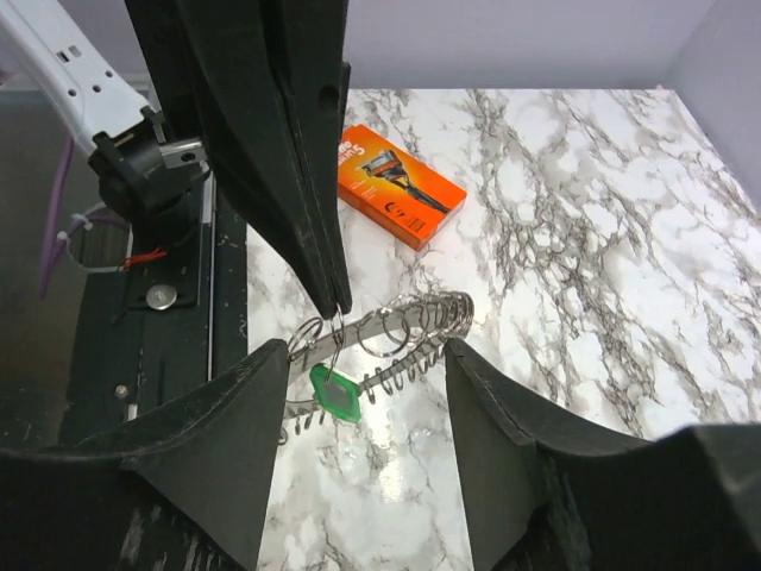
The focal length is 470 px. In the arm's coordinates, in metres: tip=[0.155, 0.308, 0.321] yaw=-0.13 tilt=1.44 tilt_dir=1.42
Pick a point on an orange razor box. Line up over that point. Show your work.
Orange razor box: pixel (402, 195)
Going straight down, the gripper lands at: (330, 497)
Error right in the picture ≈ 0.069 m
Error up in the picture ≈ 0.334 m
Picture right, in the arm's axes = (cos(yaw), sin(yaw)) = (cos(-0.13), sin(-0.13)) = (0.992, -0.130)
Picture up, in the arm's axes = (-sin(yaw), cos(yaw)) = (0.130, 0.992)
Move = error right · picture right + error up · picture up = 0.069 · (0.992, -0.130) + 0.334 · (0.130, 0.992) = (0.112, 0.322) m
New position = tip + move = (0.155, 0.308) + (0.112, 0.322) = (0.267, 0.630) m
Length of the move = √(0.112² + 0.322²) = 0.341 m
Lined up already (within 0.02 m)? 0.341 ≥ 0.02, so no
